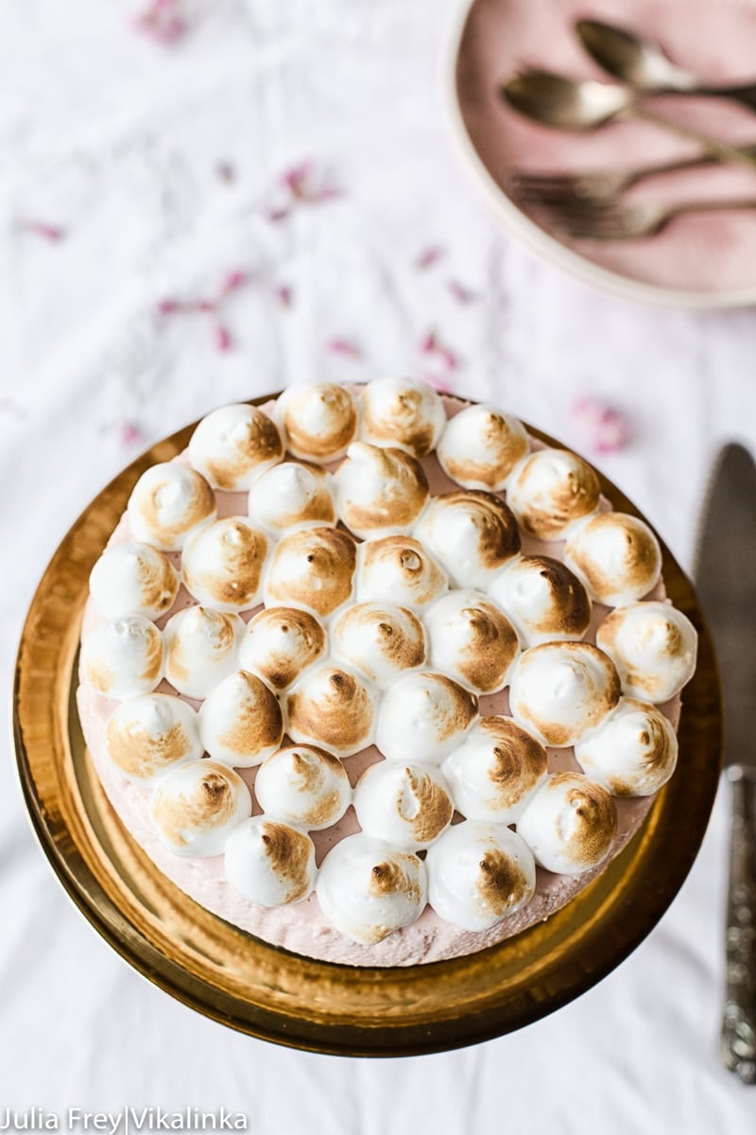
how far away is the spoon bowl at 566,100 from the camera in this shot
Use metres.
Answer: 0.845 m
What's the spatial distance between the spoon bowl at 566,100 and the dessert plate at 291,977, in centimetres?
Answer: 46.4 cm
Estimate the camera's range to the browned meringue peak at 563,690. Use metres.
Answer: 0.592 m
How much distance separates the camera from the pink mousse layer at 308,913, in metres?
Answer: 0.583 m
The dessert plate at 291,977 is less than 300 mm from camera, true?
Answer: nope
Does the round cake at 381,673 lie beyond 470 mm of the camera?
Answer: yep
